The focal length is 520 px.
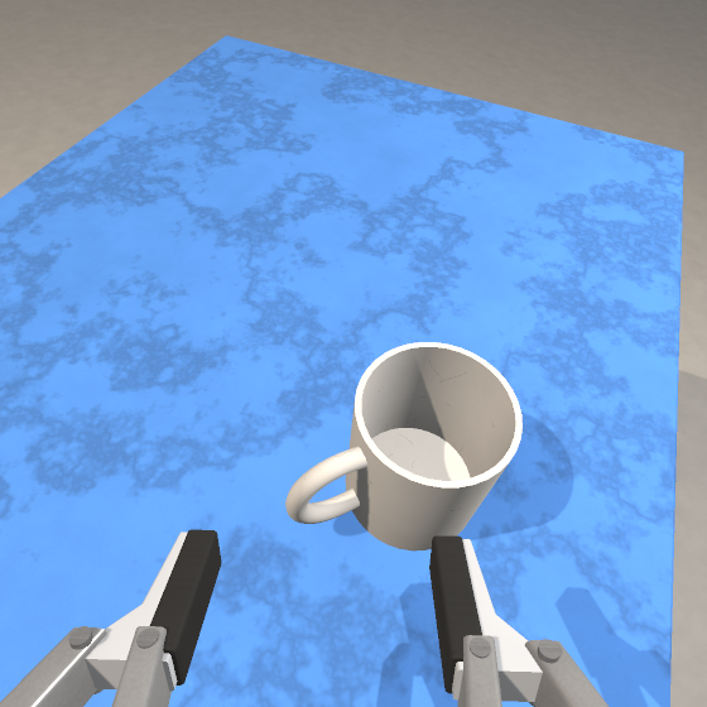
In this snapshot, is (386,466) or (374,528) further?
(374,528)

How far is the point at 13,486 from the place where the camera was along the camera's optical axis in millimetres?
282

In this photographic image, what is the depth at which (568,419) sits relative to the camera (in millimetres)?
329

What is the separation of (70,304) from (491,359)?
293 mm

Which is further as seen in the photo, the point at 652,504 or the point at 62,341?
the point at 62,341

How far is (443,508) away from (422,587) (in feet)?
0.211

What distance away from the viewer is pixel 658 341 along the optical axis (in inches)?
14.69

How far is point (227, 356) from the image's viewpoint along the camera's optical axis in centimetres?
34.3

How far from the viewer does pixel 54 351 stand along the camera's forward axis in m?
0.337

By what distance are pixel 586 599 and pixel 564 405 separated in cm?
11.6

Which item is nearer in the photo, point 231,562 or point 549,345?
point 231,562

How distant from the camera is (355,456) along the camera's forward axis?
225mm

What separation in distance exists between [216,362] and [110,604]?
14.7 cm

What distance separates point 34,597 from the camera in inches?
9.85

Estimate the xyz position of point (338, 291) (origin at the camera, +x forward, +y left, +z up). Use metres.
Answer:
(0.384, 0.011, 0.046)

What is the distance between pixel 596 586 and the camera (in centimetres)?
26.9

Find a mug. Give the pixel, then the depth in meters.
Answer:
[424,434], 0.312 meters

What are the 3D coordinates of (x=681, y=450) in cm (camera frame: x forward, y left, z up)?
(130.5, -82.1, -24.2)
